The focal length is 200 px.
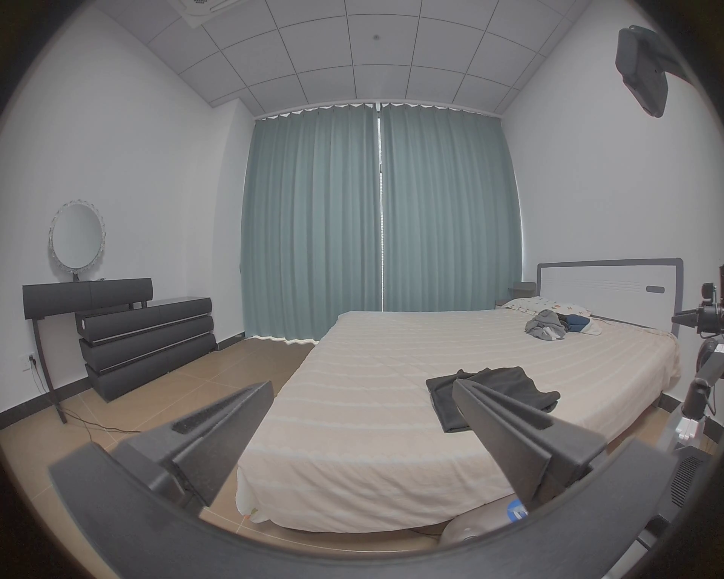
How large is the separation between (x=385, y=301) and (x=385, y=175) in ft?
4.44

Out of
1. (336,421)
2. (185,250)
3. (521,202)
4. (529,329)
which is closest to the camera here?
(336,421)

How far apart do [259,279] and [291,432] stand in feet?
6.80

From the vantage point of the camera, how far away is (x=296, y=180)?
6.491 feet

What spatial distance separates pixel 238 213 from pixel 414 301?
2.23 m

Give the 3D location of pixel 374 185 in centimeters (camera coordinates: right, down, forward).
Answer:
(14.8, -111.2, 192.8)

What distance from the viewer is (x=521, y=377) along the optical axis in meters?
0.44

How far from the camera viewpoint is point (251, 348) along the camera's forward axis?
184.9 centimetres

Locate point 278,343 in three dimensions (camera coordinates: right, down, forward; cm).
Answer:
(-93.5, 60.9, 207.5)

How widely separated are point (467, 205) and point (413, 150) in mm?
861

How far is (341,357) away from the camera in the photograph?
719 millimetres

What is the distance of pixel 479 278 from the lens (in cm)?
195.0

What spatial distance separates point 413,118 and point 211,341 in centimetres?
333.7

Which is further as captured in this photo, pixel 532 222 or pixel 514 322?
pixel 532 222

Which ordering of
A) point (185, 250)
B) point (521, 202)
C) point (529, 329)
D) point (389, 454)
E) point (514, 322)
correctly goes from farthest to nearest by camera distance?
point (521, 202)
point (185, 250)
point (514, 322)
point (529, 329)
point (389, 454)

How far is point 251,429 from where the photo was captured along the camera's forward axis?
0.223ft

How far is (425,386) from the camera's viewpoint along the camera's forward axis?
498 mm

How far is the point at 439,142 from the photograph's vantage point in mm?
1851

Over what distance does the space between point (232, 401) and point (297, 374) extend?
0.58 m

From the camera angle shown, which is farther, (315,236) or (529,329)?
(315,236)

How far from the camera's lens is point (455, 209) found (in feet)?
6.23

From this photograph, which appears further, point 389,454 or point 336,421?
point 336,421

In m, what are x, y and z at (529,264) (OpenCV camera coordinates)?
(1.901, -0.282, 1.770)
